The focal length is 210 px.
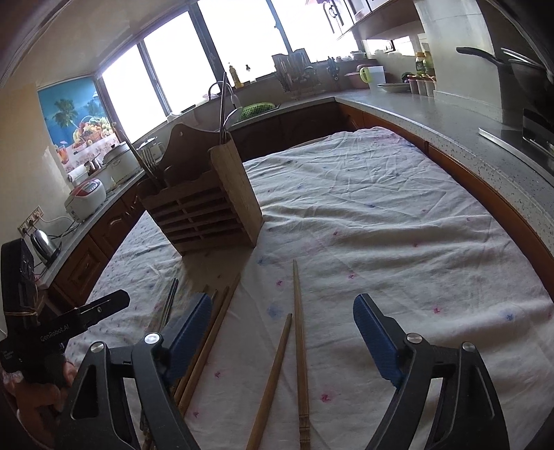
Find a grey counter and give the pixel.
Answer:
(450, 117)

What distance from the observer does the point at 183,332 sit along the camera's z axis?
0.247 ft

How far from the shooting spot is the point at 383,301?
16.7 centimetres

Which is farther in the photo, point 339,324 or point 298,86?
point 298,86

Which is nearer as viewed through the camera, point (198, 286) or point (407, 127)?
point (198, 286)

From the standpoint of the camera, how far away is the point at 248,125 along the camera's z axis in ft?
3.804

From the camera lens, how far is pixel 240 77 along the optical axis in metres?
1.398

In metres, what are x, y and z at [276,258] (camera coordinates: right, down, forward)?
(-0.006, 0.025, 0.253)

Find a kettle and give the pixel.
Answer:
[43, 244]

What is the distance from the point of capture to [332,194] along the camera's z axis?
0.316 metres

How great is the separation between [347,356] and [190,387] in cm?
14.4

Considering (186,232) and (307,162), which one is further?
(307,162)

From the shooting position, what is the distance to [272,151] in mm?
1269

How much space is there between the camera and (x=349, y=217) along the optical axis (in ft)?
0.871

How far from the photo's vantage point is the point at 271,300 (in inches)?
8.24

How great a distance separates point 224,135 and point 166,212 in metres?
0.132

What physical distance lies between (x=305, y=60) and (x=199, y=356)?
1.728m

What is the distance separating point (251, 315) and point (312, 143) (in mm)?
472

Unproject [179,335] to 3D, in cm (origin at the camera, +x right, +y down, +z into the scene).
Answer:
(-4.1, 3.9, 7.2)
